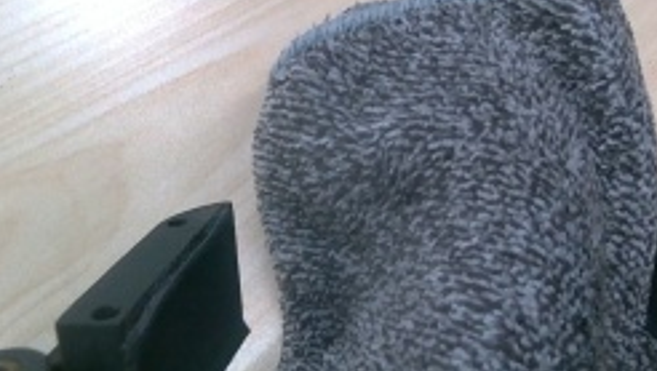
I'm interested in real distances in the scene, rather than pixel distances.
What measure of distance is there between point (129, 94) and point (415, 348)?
0.118 metres

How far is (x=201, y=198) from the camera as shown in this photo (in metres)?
0.152

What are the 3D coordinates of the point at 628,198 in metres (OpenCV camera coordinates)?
(0.062, 0.003, 0.113)

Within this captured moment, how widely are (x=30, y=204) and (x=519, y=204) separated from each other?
0.390ft

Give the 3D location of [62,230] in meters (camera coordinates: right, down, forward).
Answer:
(-0.063, 0.011, 0.146)

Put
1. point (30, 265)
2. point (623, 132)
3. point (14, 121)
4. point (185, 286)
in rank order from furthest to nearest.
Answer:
point (14, 121)
point (30, 265)
point (623, 132)
point (185, 286)

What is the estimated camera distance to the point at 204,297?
0.084 metres

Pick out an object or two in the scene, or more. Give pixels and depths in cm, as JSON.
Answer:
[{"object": "grey terry cloth", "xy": [452, 212], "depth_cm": 9.8}]

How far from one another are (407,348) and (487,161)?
3.4cm

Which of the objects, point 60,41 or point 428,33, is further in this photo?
point 60,41

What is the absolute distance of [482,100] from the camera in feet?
0.342

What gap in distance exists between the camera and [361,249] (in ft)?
0.382

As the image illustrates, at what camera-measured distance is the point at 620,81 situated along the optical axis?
112mm

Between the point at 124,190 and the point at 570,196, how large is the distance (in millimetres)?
109

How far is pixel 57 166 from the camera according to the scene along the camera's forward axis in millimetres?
156

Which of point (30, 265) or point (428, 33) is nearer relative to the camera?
point (428, 33)

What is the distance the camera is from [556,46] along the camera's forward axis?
4.62 inches

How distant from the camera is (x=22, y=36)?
0.181m
